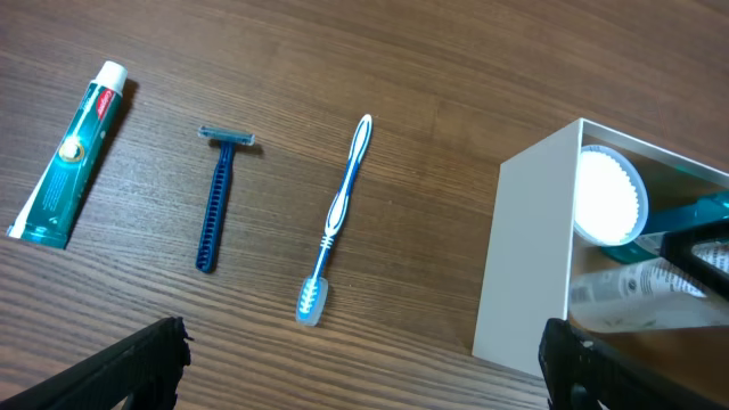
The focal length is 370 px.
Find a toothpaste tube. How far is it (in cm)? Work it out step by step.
Location: (43, 221)
Edge pixels: (34, 242), (125, 78)
Size in pixels = sqrt((125 - 34)^2 + (242 - 78)^2) = 188 px
Actual size ≈ 13.7 cm
Depth = focal length * actual size / size in pixels = 370 * 13.7 / 188 = 27.0 cm
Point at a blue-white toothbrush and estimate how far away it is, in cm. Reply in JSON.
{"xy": [312, 296], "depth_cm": 27.5}
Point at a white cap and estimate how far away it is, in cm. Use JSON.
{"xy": [109, 79], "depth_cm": 27.9}
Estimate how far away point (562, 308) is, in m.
0.228
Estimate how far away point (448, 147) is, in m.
0.355
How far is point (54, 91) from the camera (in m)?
0.287
